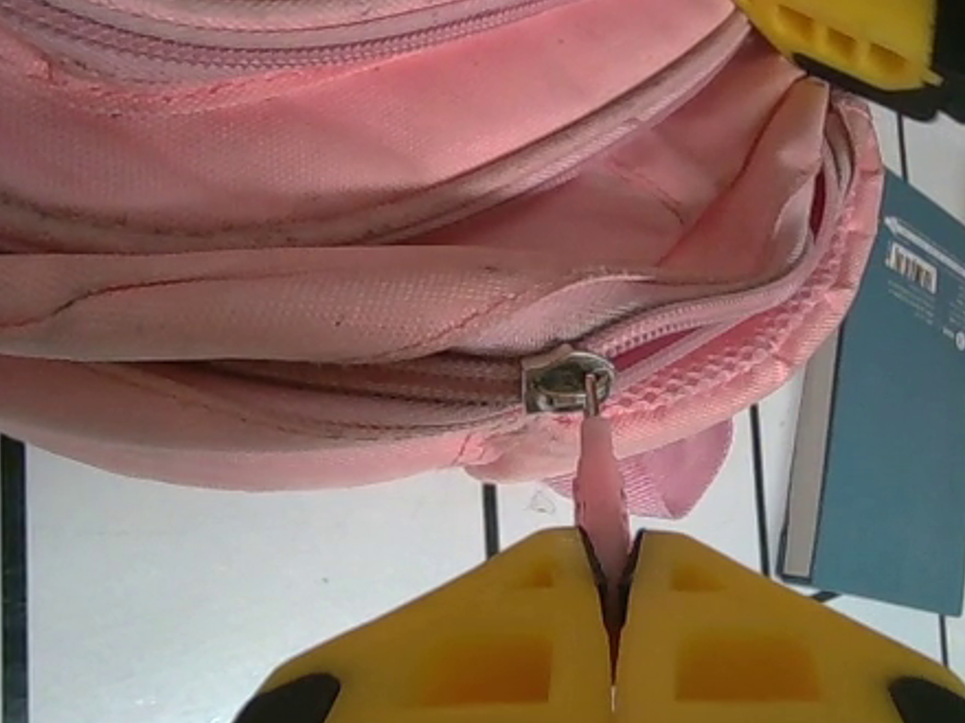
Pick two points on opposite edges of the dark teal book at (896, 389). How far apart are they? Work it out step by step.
Actual span ~ 14.8 cm
Edges: (869, 597), (922, 193)
Span in the image = sqrt((922 - 869)**2 + (597 - 193)**2) = 407 px
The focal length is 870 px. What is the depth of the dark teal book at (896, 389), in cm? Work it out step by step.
Depth = focal length * actual span / span in the image = 870 * 14.8 / 407 = 31.6 cm
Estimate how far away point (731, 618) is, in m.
0.072
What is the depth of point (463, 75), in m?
0.129
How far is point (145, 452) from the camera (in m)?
0.110
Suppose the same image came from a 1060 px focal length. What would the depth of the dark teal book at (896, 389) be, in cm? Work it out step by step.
Depth = focal length * actual span / span in the image = 1060 * 14.8 / 407 = 38.5 cm
